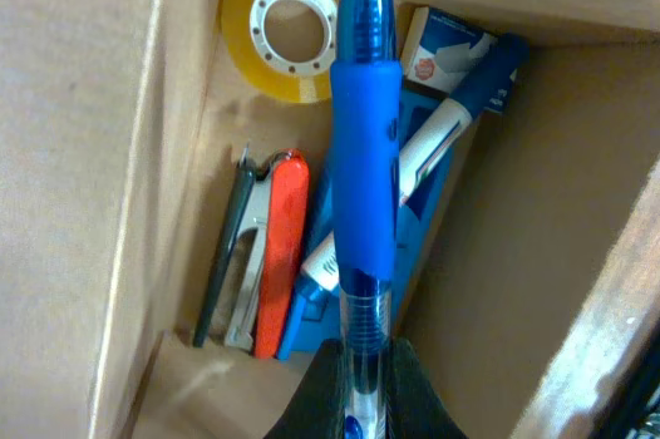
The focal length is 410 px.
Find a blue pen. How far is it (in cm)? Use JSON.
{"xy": [367, 69], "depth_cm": 6.5}
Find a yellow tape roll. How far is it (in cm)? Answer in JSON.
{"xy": [295, 82], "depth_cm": 16.6}
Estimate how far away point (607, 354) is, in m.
0.309
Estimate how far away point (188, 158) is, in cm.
16.6
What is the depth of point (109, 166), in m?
0.083
